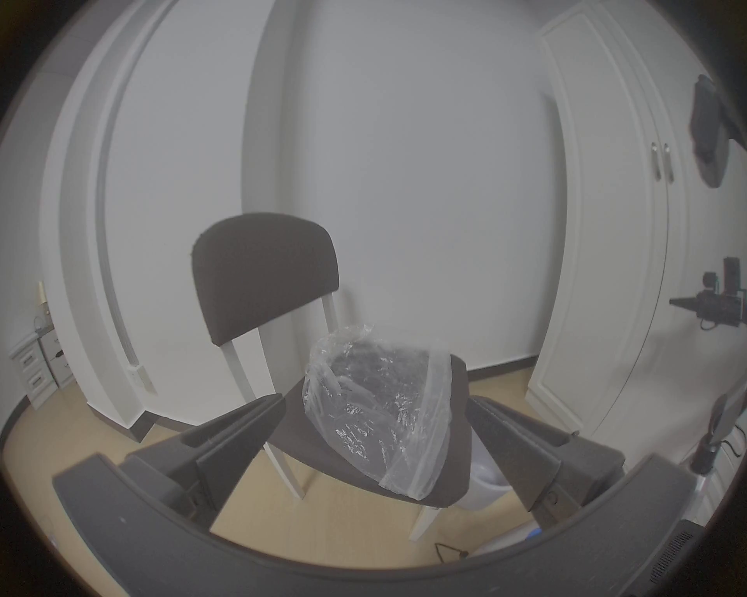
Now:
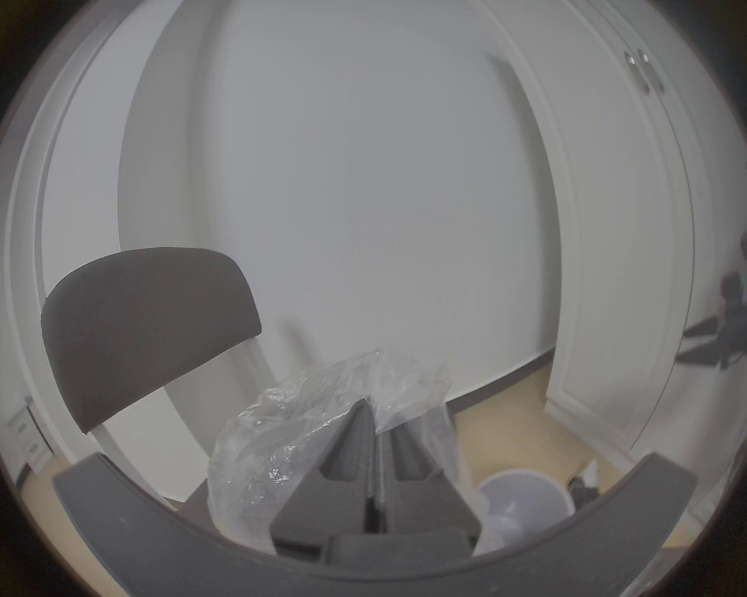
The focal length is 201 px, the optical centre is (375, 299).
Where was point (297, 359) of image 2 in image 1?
[344, 316]
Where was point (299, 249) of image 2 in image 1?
[367, 232]
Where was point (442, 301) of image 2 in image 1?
[463, 292]
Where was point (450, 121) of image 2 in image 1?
[499, 151]
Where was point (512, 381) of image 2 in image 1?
[503, 371]
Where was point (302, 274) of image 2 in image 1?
[365, 251]
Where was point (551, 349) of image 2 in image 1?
[538, 352]
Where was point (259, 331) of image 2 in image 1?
[337, 288]
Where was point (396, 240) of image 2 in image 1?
[439, 240]
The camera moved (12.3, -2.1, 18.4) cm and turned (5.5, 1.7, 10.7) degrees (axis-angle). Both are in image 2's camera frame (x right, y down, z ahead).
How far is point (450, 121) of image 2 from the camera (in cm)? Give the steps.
Match in image 1: (499, 151)
Lens distortion: too large to triangulate
Depth: about 52.3 cm
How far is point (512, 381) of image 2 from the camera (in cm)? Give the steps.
Match in image 1: (503, 371)
Lens distortion: too large to triangulate
Depth: about 79.7 cm
